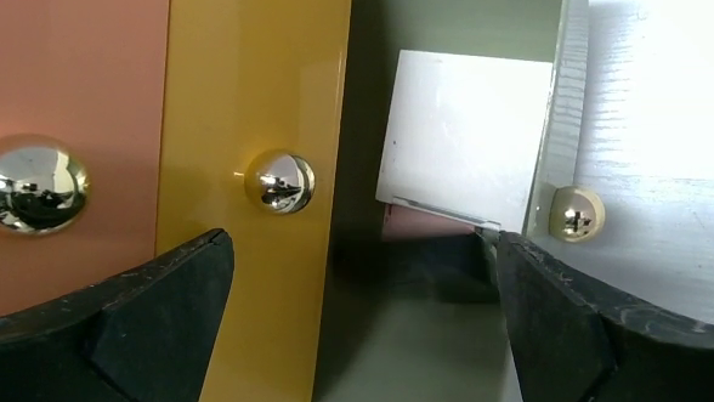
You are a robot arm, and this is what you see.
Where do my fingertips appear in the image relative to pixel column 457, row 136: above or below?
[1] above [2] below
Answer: 2
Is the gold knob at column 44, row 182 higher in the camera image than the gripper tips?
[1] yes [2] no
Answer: 1
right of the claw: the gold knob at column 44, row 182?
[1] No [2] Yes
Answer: 1
